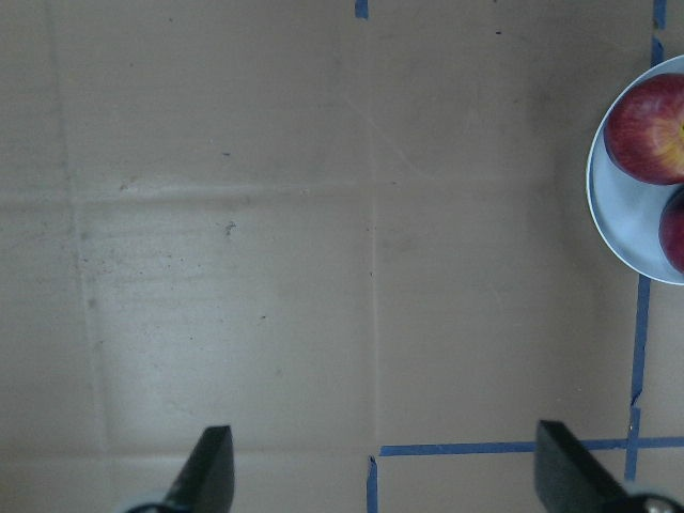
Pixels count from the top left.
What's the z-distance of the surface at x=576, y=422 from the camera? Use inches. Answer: 17.4in.
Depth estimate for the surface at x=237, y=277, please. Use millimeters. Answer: 420mm.
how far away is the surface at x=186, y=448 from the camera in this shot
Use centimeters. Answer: 44.5cm.
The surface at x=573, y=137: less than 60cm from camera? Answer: Yes.
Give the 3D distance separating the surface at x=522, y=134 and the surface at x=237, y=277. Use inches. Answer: 10.3in.
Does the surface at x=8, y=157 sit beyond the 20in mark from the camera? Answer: No.
